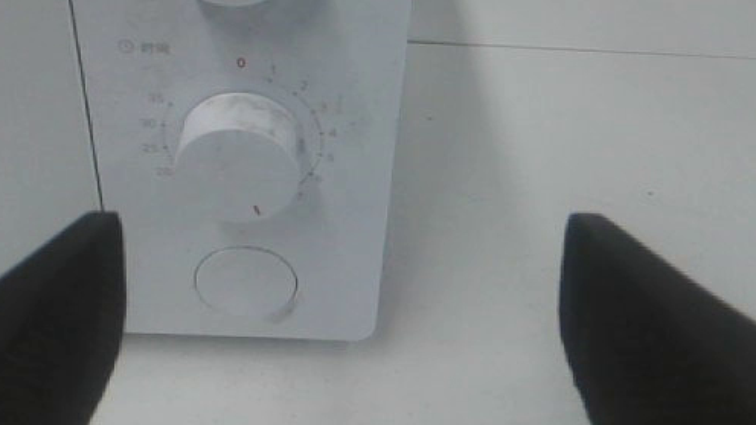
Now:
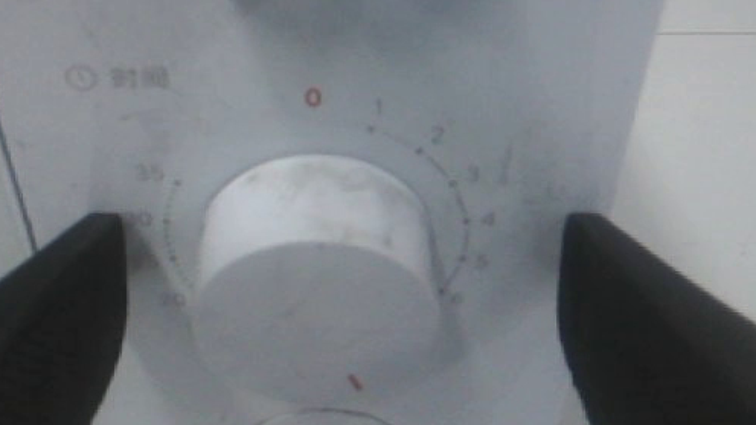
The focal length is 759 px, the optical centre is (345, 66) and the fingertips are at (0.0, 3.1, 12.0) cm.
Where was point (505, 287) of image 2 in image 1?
[344, 172]
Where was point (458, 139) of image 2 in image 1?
[314, 88]
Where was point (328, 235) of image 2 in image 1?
[242, 127]
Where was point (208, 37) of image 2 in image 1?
[189, 30]
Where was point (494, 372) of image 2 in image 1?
[341, 225]
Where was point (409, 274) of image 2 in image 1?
[282, 150]
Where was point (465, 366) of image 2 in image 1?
[325, 220]
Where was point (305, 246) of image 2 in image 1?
[231, 132]
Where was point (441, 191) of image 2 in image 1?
[307, 115]
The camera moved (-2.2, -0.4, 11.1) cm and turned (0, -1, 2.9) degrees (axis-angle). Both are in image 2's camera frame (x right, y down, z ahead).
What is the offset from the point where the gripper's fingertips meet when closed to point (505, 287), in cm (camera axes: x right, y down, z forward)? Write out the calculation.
In image 1: (344, 172)
Lens distortion: small
Corrected for the turn = (344, 172) rotated by (0, 1, -2.9) degrees = (363, 172)
Disparity in x = 363 - 505 = -142 px
Pixels from centre = 363 - 345 = 18 px
Depth = (focal length * move right - pixels from centre * move ahead) / disparity = (759 * (-2.2) - 18 * 11.1) / (-142) = (-1669.8 - 199.8) / (-142) = -1869.6 / (-142) = 13.2 cm
Right of the camera = (x - centre x) * depth / focal length = (505 - 345) * 13.2 / 759 = 2.8 cm
Down from the camera = (y - centre y) * depth / focal length = (287 - 66) * 13.2 / 759 = 3.8 cm
From the fingertips = (right, down, depth) - fingertips = (2.8, 3.8, 13.2) - (0.0, 3.1, 12.0) = (2.8, 0.7, 1.2) cm
Between the fingers? maybe
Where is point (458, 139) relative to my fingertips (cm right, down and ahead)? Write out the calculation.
In image 1: (314, 88)
Lens distortion: small
Corrected for the turn = (314, 88) rotated by (0, 1, -2.9) degrees = (328, 89)
Disparity in x = 328 - 458 = -130 px
Pixels from centre = 328 - 345 = -17 px
Depth = (focal length * move right - pixels from centre * move ahead) / disparity = (759 * (-2.2) - (-17) * 11.1) / (-130) = (-1669.8 - (-188.7)) / (-130) = -1481.1 / (-130) = 11.4 cm
Right of the camera = (x - centre x) * depth / focal length = (458 - 345) * 11.4 / 759 = 1.7 cm
Down from the camera = (y - centre y) * depth / focal length = (139 - 66) * 11.4 / 759 = 1.1 cm
From the fingertips = (right, down, depth) - fingertips = (1.7, 1.1, 11.4) - (0.0, 3.1, 12.0) = (1.7, -2.0, -0.6) cm
Between the fingers? no
